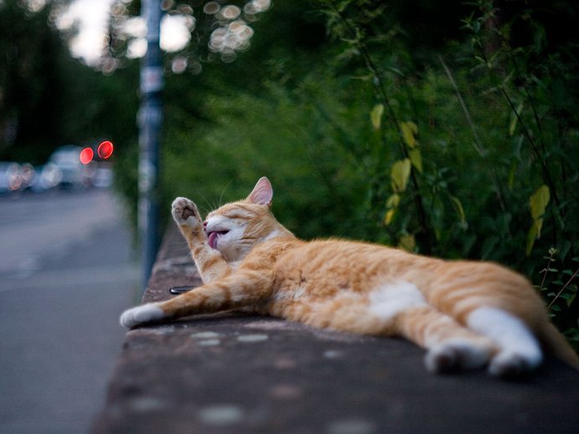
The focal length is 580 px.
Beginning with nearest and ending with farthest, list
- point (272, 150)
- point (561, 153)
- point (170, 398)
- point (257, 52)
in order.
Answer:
point (170, 398), point (561, 153), point (272, 150), point (257, 52)

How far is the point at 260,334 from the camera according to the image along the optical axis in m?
2.19

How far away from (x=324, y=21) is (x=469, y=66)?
5801mm

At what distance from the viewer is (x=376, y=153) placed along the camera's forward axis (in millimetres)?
3354

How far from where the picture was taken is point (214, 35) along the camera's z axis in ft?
44.2

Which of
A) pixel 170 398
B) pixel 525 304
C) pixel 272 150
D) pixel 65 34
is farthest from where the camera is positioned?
pixel 65 34

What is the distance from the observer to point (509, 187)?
10.8ft

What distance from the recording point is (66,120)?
1640 inches

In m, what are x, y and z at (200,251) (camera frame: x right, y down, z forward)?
(-0.51, 0.20, 3.34)

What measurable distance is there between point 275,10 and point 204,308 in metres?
10.6

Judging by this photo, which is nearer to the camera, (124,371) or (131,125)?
(124,371)

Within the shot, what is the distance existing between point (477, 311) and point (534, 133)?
1.39 m

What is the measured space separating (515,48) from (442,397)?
2310mm

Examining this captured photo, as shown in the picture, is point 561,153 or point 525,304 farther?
point 561,153

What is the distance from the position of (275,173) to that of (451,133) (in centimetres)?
191

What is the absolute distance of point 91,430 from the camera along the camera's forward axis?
1404 millimetres

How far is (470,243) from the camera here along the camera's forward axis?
3.29m

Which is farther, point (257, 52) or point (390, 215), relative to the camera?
point (257, 52)

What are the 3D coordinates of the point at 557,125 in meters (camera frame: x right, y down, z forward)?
(1.36, -0.47, 2.94)

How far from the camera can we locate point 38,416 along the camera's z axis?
13.1ft

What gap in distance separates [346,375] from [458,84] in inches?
108

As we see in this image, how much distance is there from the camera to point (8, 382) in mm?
4588

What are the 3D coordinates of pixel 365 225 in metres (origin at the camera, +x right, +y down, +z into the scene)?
(0.55, 0.06, 4.19)
